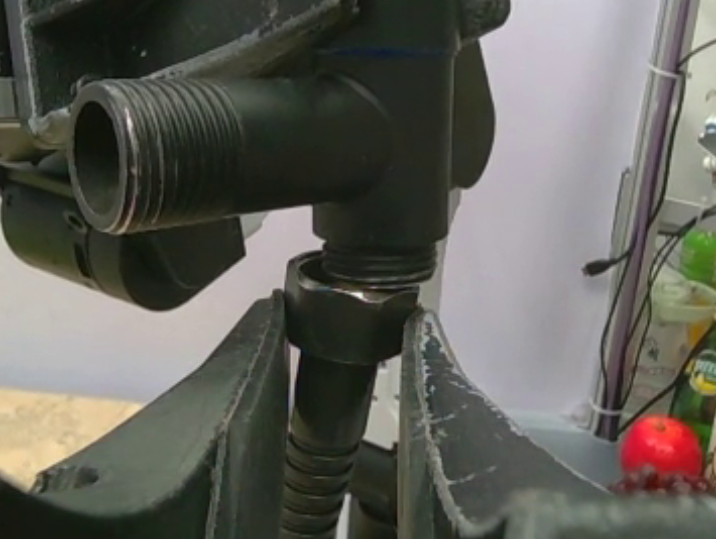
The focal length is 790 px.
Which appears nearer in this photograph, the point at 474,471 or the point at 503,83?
the point at 474,471

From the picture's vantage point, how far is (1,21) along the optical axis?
0.17m

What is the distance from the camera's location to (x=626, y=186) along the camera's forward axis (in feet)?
2.74

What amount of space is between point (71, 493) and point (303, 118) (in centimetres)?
6.3

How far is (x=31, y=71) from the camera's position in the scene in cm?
15.4

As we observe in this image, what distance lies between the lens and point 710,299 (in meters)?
0.92

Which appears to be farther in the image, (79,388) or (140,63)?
(79,388)

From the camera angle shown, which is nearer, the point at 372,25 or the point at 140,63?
the point at 372,25

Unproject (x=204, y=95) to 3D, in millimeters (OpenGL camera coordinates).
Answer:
(-20, 23, -104)

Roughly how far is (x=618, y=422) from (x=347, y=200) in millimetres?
853

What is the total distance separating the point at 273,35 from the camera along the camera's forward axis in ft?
0.40

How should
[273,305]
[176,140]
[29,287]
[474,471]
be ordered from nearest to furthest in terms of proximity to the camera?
[474,471], [176,140], [273,305], [29,287]

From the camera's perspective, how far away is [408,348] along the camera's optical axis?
0.394 ft

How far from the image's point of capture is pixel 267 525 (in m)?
0.11

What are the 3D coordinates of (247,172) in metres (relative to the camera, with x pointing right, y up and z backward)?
(-0.015, 0.013, -0.108)

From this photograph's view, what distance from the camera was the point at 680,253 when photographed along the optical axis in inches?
38.51

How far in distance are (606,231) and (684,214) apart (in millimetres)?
85

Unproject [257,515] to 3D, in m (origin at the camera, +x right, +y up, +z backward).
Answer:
(-0.013, -0.031, -0.104)

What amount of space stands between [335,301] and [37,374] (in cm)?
90.3

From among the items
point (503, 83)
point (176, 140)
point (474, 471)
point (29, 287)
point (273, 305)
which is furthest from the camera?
point (29, 287)

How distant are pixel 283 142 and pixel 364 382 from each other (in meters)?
0.05

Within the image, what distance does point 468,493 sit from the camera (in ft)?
0.23
